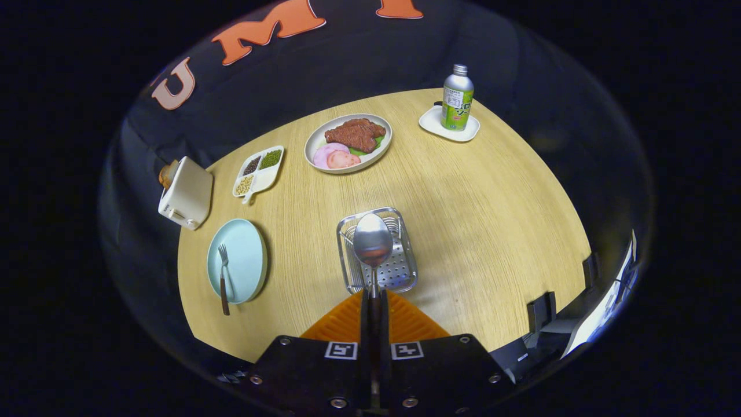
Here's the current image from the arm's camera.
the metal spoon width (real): 0.036 metres.
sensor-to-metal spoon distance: 0.151 metres.
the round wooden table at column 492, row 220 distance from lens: 0.282 metres.
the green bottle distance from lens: 0.282 metres.
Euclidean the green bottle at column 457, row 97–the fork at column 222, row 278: 0.659 metres.
